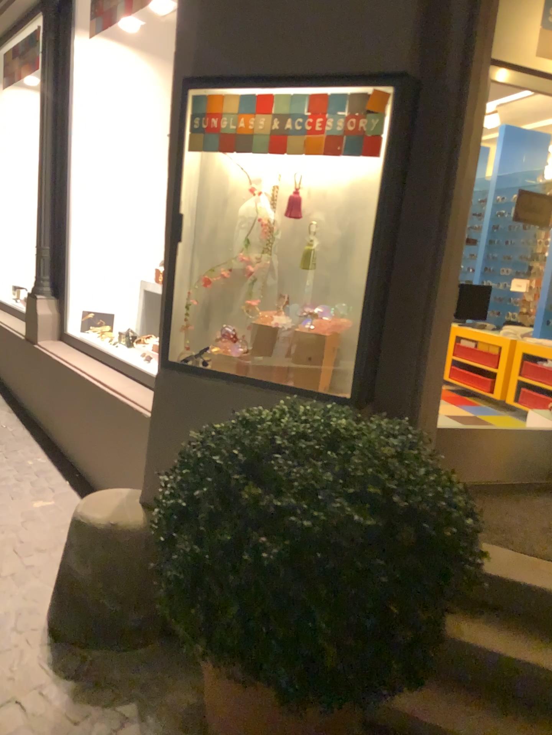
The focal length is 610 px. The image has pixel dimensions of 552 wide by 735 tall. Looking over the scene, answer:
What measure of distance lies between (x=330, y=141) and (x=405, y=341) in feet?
2.15

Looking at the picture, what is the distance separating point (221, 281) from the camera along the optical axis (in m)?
2.17

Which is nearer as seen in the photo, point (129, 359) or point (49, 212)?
point (129, 359)

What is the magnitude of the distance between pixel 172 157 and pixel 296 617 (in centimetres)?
153

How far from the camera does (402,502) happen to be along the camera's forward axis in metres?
1.30

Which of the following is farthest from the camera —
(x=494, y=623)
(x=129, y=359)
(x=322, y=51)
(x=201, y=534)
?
(x=129, y=359)

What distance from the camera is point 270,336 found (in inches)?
81.7

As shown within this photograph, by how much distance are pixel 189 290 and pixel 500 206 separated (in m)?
1.77

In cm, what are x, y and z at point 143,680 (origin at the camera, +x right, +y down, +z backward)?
(-41, 101, -191)

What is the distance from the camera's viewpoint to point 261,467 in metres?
1.33

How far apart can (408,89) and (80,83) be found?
8.73 feet

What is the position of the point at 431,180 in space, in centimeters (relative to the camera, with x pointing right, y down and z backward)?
(48, -55, -185)

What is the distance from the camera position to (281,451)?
1.37m

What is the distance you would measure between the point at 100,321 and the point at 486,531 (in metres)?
2.78

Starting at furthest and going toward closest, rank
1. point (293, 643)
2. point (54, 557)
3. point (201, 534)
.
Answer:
point (54, 557) > point (201, 534) > point (293, 643)

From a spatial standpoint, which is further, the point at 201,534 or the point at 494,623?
the point at 494,623

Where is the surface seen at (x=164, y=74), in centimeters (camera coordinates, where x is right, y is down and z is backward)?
(-74, -191, -406)

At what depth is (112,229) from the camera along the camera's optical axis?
407 centimetres

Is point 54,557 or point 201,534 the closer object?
point 201,534

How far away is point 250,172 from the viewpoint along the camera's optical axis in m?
2.08

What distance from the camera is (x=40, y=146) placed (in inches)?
156

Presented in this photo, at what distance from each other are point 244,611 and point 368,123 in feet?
4.40

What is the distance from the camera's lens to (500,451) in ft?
10.6
